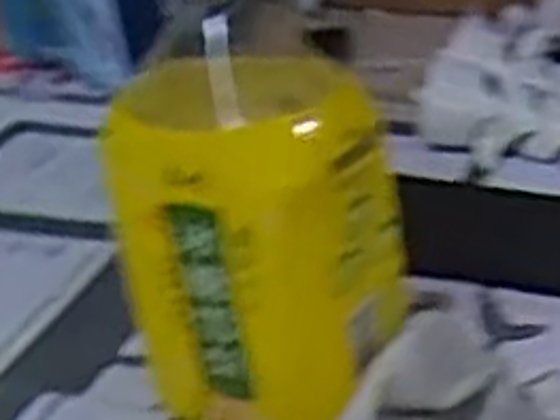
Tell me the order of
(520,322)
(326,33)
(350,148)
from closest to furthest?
1. (350,148)
2. (520,322)
3. (326,33)

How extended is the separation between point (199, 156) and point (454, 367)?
0.408 feet

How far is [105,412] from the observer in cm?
57.4

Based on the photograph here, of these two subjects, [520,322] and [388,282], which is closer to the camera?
[388,282]

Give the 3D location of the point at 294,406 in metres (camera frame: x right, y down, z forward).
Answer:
(0.006, 0.075, 0.506)

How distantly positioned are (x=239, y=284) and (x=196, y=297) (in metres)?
0.02

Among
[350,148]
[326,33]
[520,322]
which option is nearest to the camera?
[350,148]

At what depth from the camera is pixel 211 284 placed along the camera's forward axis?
1.601ft

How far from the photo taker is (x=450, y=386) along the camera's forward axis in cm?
48.8

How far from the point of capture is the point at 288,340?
0.49m

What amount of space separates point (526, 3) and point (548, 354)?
0.37 meters

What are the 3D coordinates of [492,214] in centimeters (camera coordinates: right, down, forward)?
(10.9, 0.2, 67.1)

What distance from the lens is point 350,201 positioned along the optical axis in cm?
48.9

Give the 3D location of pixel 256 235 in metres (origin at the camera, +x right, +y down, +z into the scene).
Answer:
(-0.008, 0.009, 0.466)

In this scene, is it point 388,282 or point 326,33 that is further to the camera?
point 326,33

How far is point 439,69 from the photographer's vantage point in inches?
28.91

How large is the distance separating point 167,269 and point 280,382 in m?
0.06

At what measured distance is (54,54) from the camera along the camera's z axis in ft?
2.96

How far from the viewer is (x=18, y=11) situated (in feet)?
3.01

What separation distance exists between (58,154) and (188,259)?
32.5 cm

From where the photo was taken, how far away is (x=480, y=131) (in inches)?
28.36

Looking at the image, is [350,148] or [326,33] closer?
[350,148]

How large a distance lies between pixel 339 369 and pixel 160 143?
0.355 feet
